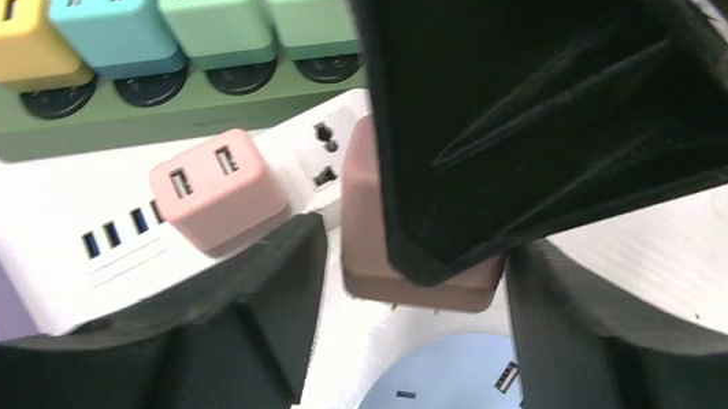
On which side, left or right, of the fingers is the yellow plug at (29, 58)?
Left
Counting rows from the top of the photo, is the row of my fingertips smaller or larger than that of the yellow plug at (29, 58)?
Larger
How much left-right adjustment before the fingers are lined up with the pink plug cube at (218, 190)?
0.072 m to the left
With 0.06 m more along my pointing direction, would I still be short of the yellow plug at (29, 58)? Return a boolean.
True
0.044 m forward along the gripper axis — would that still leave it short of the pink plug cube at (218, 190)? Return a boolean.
False
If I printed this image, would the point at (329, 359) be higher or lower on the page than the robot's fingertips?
Lower
